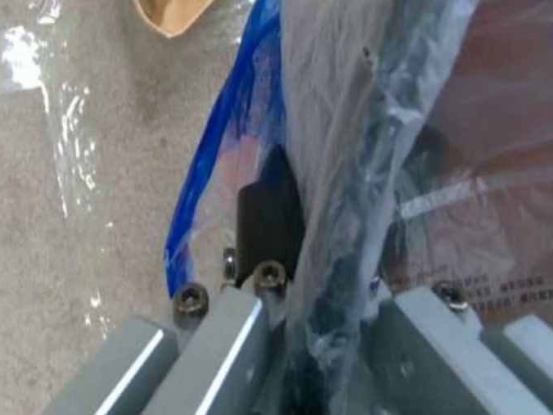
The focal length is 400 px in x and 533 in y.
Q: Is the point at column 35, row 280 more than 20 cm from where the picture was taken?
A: Yes.
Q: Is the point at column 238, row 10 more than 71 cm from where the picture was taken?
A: No.
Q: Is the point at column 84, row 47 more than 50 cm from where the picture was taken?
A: No.
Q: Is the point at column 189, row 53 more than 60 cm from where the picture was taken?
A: No.
